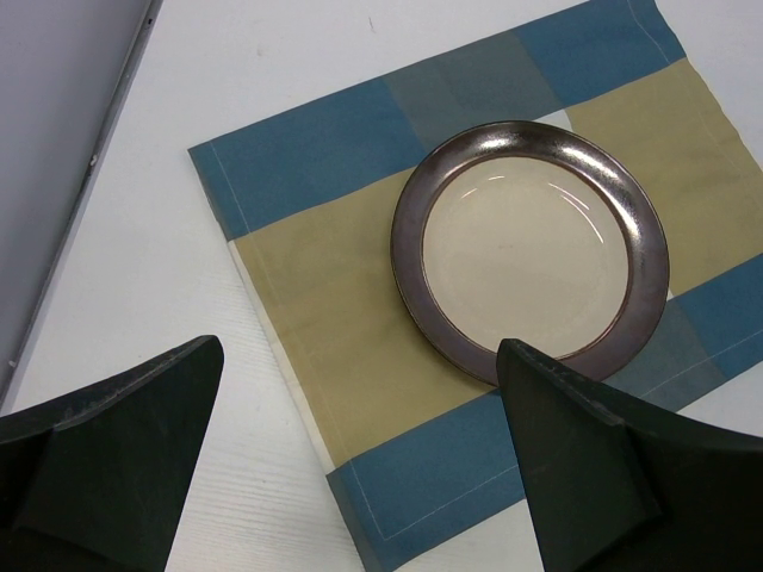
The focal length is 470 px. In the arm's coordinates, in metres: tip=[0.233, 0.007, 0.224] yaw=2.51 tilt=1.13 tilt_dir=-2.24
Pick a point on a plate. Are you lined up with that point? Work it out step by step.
Plate: at (528, 238)
Spot straight below the gripper: (347, 384)
Error right in the image: about 0.146 m
Error up in the image: about 0.118 m
Image right, in the arm's axes = (cos(yaw), sin(yaw)) = (cos(2.51), sin(2.51)) = (-0.807, 0.590)
Image up, in the arm's axes = (-sin(yaw), cos(yaw)) = (-0.590, -0.807)
Move = error right * image right + error up * image up = 0.146 * (-0.807, 0.590) + 0.118 * (-0.590, -0.807) = (-0.187, -0.009) m
Target = tip + move = (0.233, 0.007) + (-0.187, -0.009) = (0.046, -0.002) m
Distance to move = sqrt((-0.187)^2 + (-0.009)^2) = 0.187 m
Lined up (within 0.02 m)? 0.187 >= 0.02, so no
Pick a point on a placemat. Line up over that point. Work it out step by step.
Placemat: at (303, 185)
Spot straight below the gripper: (347, 384)
Error right in the image: about -0.040 m
Error up in the image: about 0.163 m
Image right, in the arm's axes = (cos(yaw), sin(yaw)) = (cos(2.51), sin(2.51)) = (-0.807, 0.590)
Image up, in the arm's axes = (-sin(yaw), cos(yaw)) = (-0.590, -0.807)
Move = error right * image right + error up * image up = -0.040 * (-0.807, 0.590) + 0.163 * (-0.590, -0.807) = (-0.064, -0.155) m
Target = tip + move = (0.233, 0.007) + (-0.064, -0.155) = (0.169, -0.148) m
Distance to move = sqrt((-0.064)^2 + (-0.155)^2) = 0.168 m
Already lined up (within 0.02 m)? 0.168 >= 0.02, so no
